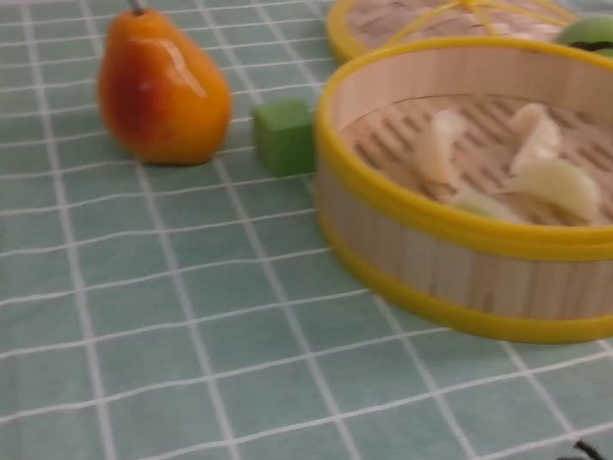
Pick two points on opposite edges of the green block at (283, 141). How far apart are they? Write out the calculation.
Actual size ≈ 4.6 cm
Opposite edges: (280, 101), (286, 175)
Size in pixels = √((286 - 280)² + (175 - 101)²) = 74 px
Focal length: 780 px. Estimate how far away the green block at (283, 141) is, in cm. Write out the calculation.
Depth = focal length × actual size / size in pixels = 780 × 4.6 / 74 = 48.5 cm
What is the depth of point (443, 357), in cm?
37.9
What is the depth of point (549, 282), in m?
0.363
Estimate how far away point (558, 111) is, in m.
0.502
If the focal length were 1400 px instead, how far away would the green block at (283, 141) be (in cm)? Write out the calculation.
Depth = focal length × actual size / size in pixels = 1400 × 4.6 / 74 = 87.0 cm
